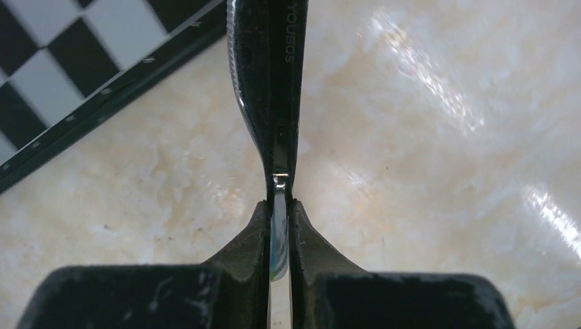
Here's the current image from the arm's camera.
Comparing how far point (469, 58) and the slim metal knife @ (268, 82) are from the camera, the farther is point (469, 58).
Checking point (250, 29) against point (99, 160), the one with less depth is point (250, 29).
The camera sees point (83, 143) at a depth of 21.9 cm.
Judging by eye, point (488, 206) is 19.3 cm from the camera.
The distance between the camera and point (503, 133) comes out to 17.5 cm.
The estimated depth of point (487, 200) from the camera is 19.1 cm.
The slim metal knife @ (268, 82) and point (99, 160) are 18.5 cm apart.
